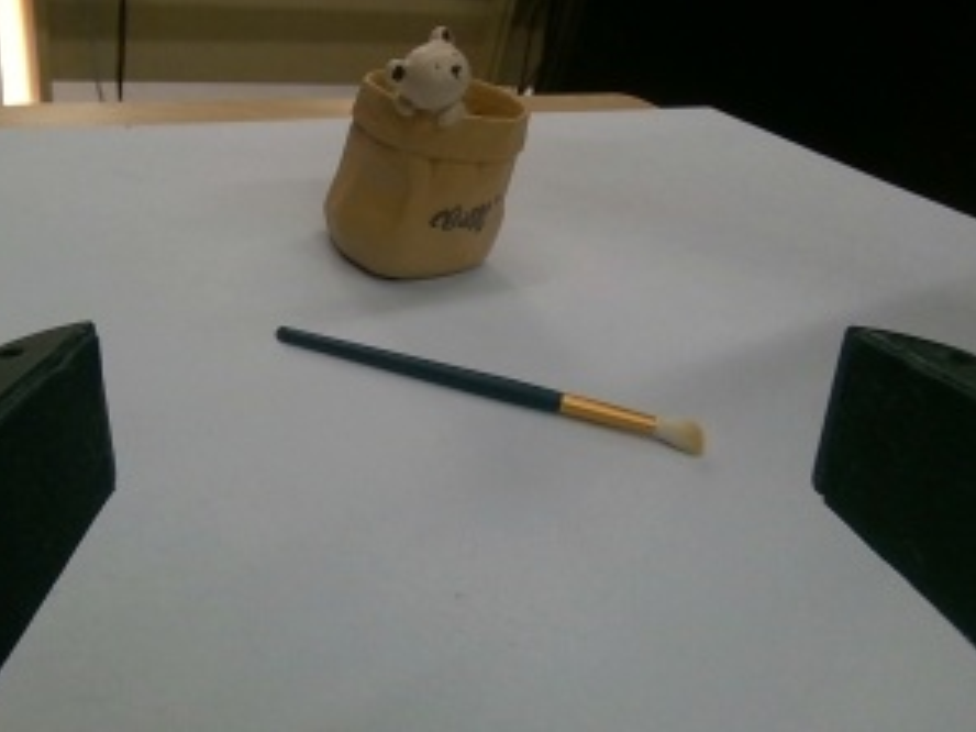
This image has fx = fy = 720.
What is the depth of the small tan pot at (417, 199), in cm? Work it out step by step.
Real size ≈ 7.4 cm
Edges: (345, 156), (504, 199)
Size in pixels = √((504 - 345)² + (199 - 156)²) = 165 px
Depth = focal length × real size / size in pixels = 720 × 7.4 / 165 = 32.3 cm
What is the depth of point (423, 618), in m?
0.185
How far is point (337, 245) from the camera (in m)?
0.330
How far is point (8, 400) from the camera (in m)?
0.074
